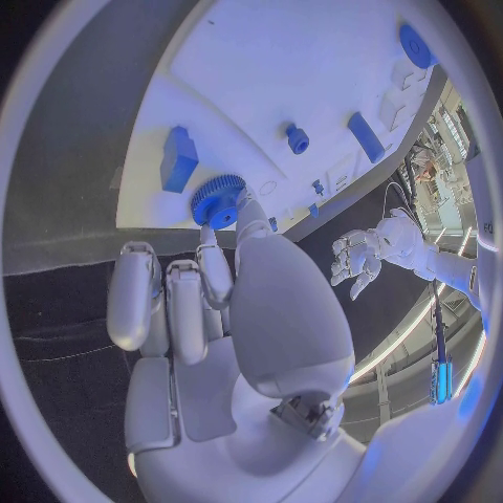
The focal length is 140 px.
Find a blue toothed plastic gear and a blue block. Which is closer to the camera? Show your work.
Blue toothed plastic gear: at (214, 203), depth ≈ 11.9 cm
Blue block: at (180, 159), depth ≈ 5.7 cm
Compare the depths: 5.7 < 11.9
Closer: blue block
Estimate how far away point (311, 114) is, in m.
0.07
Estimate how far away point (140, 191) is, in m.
0.09
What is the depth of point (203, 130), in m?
0.07
